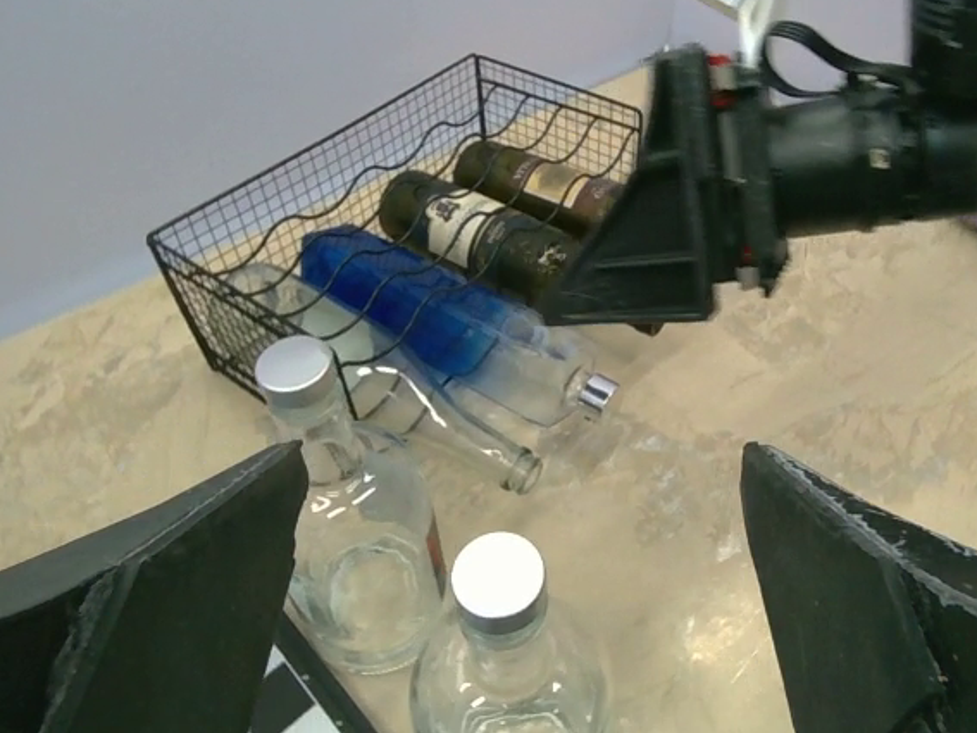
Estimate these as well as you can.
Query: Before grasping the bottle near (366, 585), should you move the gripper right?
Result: no
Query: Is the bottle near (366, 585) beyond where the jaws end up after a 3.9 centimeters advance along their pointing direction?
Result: yes
